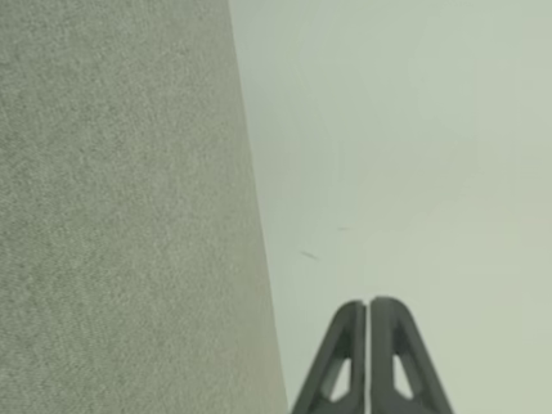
Out of the point at (128, 175) and the point at (45, 207), closest to the camera is the point at (45, 207).
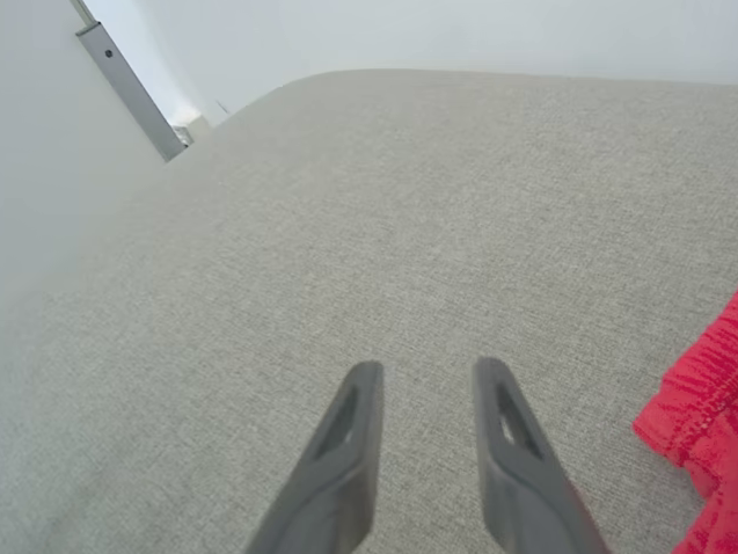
Out of the point at (15, 446) and the point at (240, 227), closest to the camera is the point at (15, 446).
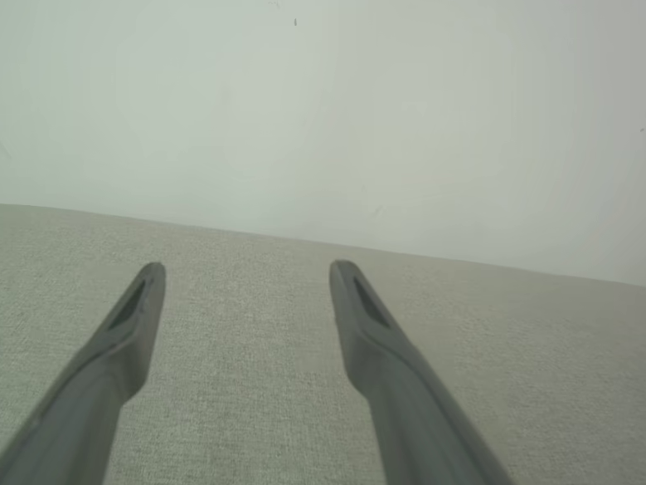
Out of the point at (361, 483) and the point at (608, 163), closest to the camera is the point at (361, 483).
